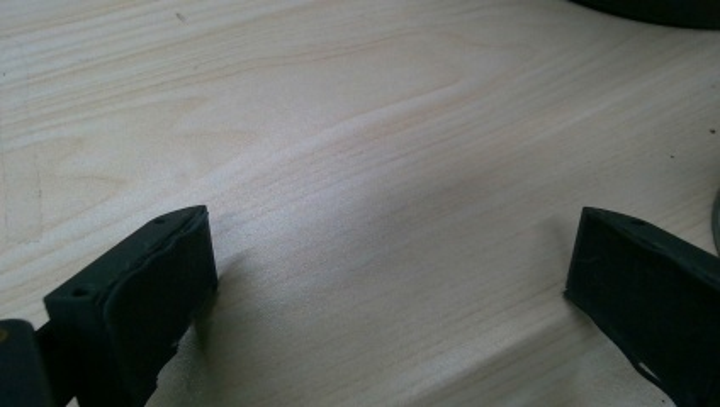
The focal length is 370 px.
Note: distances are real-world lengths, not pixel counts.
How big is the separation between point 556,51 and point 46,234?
17.7 cm

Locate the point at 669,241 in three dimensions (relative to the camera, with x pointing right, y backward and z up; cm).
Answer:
(5.6, -6.7, -0.7)

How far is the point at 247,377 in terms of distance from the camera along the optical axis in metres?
0.088

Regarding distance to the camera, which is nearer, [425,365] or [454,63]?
[425,365]

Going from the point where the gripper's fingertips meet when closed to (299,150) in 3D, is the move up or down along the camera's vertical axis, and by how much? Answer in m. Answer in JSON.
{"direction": "up", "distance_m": 0.024}

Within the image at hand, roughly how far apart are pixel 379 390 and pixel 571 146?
9.4 centimetres

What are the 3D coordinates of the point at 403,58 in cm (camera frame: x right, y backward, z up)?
(1.6, -13.3, 5.3)

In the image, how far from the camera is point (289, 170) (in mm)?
113

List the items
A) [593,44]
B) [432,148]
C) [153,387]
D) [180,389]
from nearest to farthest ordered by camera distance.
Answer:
[153,387]
[180,389]
[432,148]
[593,44]

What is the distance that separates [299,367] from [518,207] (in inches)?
2.93

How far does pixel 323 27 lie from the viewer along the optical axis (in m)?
0.140

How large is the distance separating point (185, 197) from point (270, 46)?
0.065m

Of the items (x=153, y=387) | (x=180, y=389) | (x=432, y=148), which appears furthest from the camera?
(x=432, y=148)

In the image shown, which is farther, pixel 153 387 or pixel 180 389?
pixel 180 389

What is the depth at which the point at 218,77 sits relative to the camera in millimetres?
129

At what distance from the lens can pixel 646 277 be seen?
6.6 cm

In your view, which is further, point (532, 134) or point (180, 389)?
point (532, 134)

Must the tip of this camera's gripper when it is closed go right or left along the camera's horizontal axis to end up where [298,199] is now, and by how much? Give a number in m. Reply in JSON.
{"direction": "left", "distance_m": 0.028}

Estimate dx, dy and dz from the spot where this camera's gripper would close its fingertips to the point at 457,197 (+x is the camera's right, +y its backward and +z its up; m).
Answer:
(0.019, 0.004, 0.009)

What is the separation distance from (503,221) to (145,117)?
11.9cm

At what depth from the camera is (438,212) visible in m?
0.107

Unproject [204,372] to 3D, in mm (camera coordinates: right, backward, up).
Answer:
(-38, -89, -41)

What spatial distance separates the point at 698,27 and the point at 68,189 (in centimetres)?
22.6

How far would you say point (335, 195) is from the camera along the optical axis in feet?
0.359

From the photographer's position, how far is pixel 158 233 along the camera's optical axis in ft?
0.242

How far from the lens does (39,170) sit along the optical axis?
113 mm

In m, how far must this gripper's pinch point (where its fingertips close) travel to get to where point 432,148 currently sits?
0.028
